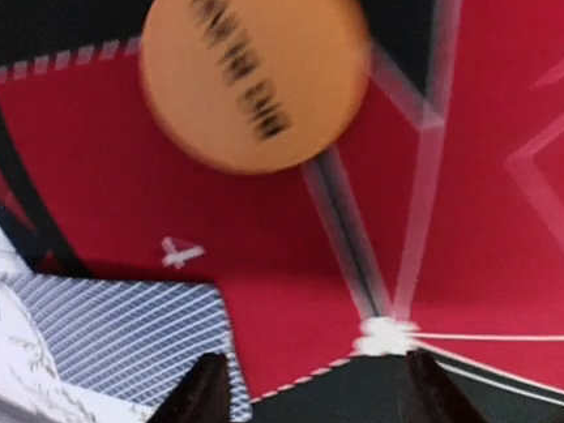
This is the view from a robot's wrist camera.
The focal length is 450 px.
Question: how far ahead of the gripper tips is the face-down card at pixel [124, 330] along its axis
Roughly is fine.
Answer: 3 cm

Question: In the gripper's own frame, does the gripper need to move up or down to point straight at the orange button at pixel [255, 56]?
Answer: up

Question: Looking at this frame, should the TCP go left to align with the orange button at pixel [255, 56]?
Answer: yes

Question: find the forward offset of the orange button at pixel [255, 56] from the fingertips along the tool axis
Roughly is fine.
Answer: 3 cm

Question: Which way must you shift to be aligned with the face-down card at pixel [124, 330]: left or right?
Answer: left

